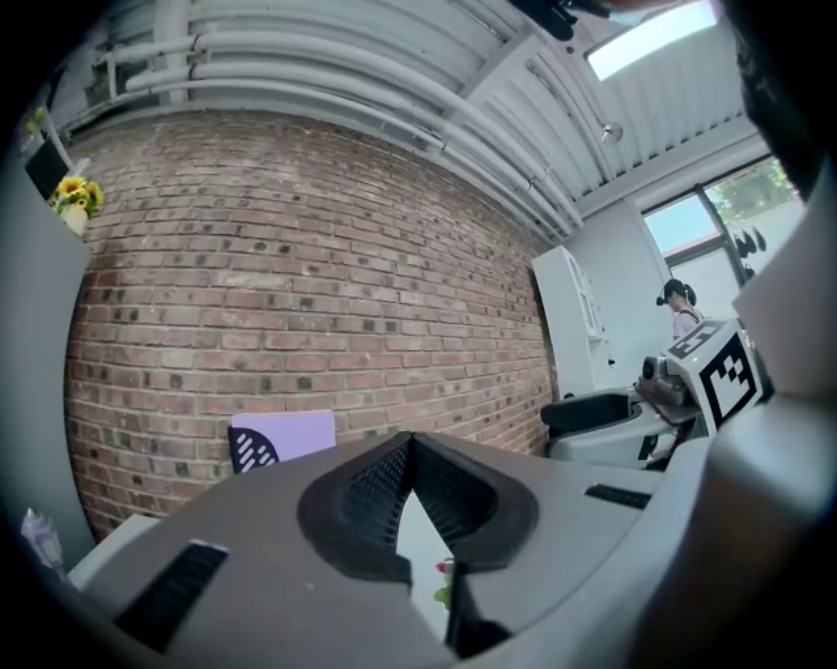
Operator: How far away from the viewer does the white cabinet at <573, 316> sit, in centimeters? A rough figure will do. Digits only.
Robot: 113
